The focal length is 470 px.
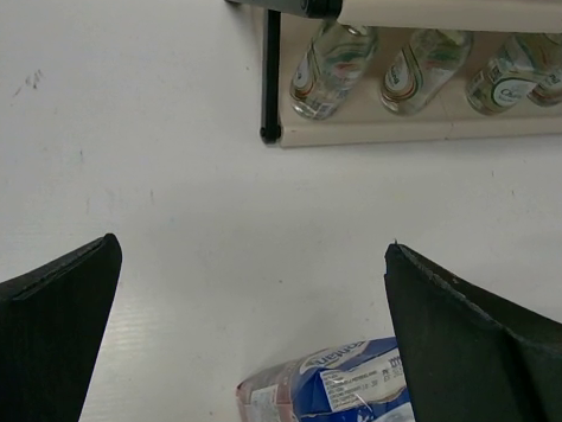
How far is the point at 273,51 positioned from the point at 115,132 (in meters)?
0.193

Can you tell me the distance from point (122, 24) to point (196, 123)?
161 millimetres

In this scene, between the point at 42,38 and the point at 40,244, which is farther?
the point at 42,38

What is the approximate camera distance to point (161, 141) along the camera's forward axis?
20.21 inches

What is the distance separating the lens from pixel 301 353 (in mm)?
472

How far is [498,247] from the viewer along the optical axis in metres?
0.581

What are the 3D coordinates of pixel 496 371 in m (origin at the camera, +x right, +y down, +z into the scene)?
(0.035, 0.026, 0.077)

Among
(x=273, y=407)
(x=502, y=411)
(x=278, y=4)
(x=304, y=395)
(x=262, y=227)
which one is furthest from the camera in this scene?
(x=262, y=227)

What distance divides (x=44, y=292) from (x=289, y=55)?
51.5 centimetres

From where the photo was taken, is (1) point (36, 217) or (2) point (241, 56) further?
(2) point (241, 56)

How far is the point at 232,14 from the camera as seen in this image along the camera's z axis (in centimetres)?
60.3

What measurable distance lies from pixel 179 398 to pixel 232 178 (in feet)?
0.761

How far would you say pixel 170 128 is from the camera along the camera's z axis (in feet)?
1.712

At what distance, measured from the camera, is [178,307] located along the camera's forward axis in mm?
456

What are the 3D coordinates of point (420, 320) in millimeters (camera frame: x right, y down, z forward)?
(34, 27, 116)

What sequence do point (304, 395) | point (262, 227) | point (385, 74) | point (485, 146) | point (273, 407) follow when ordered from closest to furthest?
point (304, 395) → point (273, 407) → point (262, 227) → point (385, 74) → point (485, 146)

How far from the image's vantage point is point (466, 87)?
0.625 m

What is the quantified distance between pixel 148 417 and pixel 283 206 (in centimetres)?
25.0

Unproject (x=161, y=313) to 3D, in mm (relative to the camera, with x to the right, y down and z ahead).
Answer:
(-116, 99, 450)

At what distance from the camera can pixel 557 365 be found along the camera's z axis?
0.062 metres

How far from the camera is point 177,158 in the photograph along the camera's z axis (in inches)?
20.12

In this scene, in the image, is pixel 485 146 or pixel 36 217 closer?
pixel 36 217

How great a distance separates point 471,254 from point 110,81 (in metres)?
0.473
